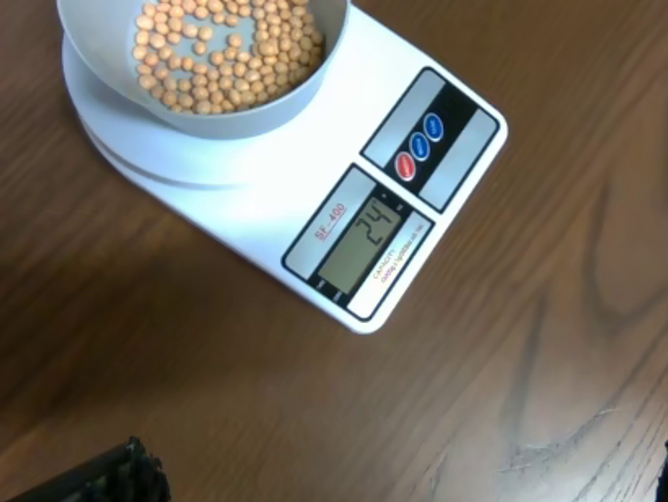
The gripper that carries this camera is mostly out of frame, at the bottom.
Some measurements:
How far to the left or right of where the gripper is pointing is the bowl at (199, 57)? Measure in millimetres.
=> 103 millimetres left
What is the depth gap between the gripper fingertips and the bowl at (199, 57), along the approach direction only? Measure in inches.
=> 8.1 inches
